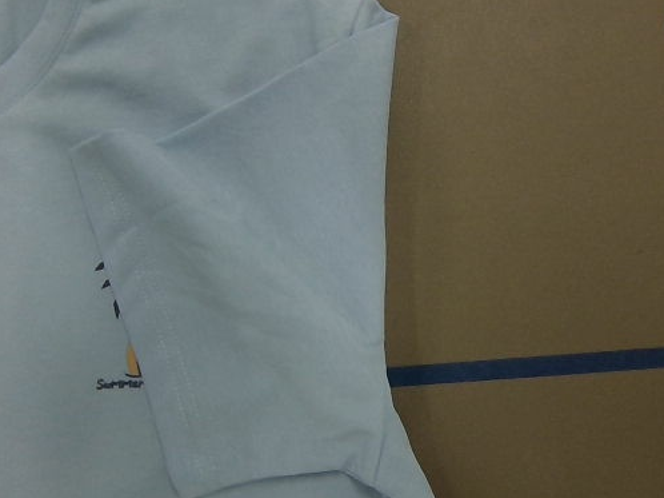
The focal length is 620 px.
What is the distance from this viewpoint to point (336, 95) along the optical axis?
0.996 ft

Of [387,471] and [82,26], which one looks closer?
[387,471]

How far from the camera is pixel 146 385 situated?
305mm

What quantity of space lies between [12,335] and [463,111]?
249 mm

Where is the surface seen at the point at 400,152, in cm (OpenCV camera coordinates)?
(3.5, -4.9, 30.8)

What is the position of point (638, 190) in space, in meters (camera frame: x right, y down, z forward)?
(0.152, -0.029, 0.299)

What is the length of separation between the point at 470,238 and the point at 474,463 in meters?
0.109

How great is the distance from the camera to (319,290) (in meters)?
0.303

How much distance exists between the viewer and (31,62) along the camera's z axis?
31.6 cm

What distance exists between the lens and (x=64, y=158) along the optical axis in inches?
12.37

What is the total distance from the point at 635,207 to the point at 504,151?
7.0 cm

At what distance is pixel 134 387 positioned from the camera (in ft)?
1.009

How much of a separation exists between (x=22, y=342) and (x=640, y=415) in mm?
303

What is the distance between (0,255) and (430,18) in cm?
24.5

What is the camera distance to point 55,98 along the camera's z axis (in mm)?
315

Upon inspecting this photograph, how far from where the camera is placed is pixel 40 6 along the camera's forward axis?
0.317 m

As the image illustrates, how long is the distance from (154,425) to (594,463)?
213 millimetres

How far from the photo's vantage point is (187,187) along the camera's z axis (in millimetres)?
310

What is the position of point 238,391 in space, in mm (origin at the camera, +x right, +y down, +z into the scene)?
(-45, 68, 302)

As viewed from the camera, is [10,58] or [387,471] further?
[10,58]
